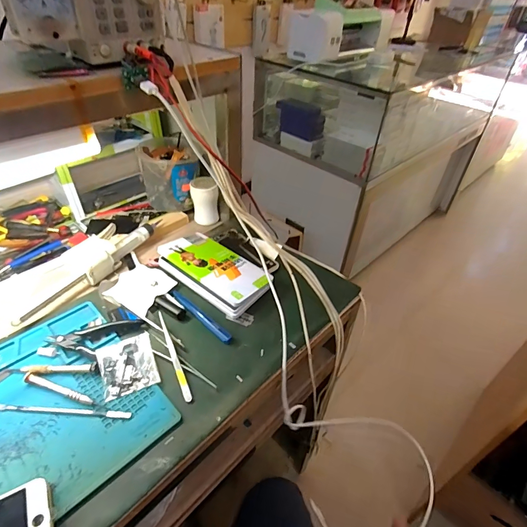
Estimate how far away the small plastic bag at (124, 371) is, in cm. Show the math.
Edges: (100, 375), (154, 356)
Real span parallel to the image plane ≈ 7.3 cm
Span in the image = √((154 - 100)² + (375 - 356)²) = 57 px
Focal length ≈ 350 px
Distance from the camera = focal length × real span / span in the image = 350 × 7.3 / 57 = 44.8 cm
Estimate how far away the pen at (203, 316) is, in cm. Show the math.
Edges: (171, 291), (231, 342)
Real span parallel to the image plane ≈ 11.6 cm
Span in the image = √((231 - 171)² + (342 - 291)²) = 79 px
Distance from the camera = focal length × real span / span in the image = 350 × 11.6 / 79 = 51.4 cm
